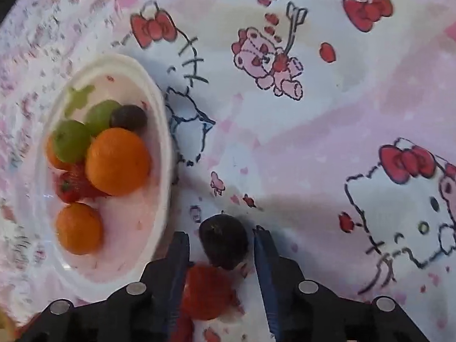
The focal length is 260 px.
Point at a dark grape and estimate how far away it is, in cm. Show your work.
Location: (223, 240)
Endpoints: (215, 215), (235, 268)
Apparent size = sqrt((235 - 215)**2 + (268 - 215)**2) = 57 px
Actual size ~ 2.9 cm
Distance = focal length * actual size / apparent size = 260 * 2.9 / 57 = 13.2 cm
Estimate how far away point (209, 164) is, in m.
0.137
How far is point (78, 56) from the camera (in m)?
0.222
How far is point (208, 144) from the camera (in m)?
0.141
